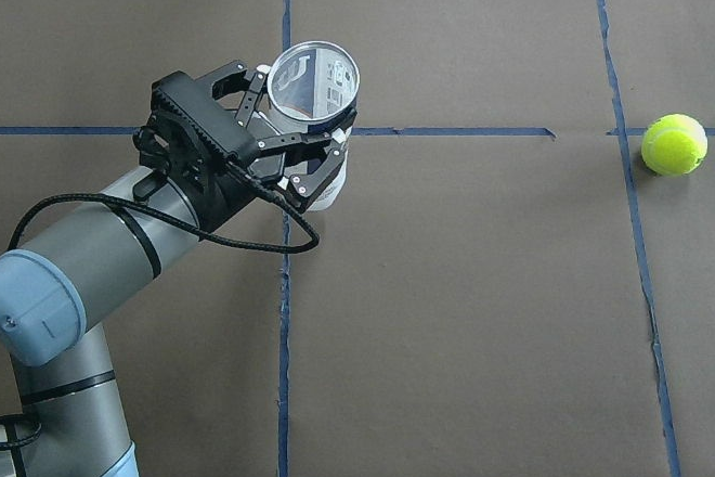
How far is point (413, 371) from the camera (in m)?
0.80
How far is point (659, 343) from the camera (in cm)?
81.3
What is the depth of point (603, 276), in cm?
83.5
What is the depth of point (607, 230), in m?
0.86
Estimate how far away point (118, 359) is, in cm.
80.0
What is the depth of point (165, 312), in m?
0.82
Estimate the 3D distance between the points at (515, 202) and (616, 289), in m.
0.14
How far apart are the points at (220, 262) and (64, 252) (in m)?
0.34
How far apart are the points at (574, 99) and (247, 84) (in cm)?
46.6
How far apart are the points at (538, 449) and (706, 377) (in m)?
0.20
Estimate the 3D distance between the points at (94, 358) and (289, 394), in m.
0.25
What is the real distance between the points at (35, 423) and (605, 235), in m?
0.63
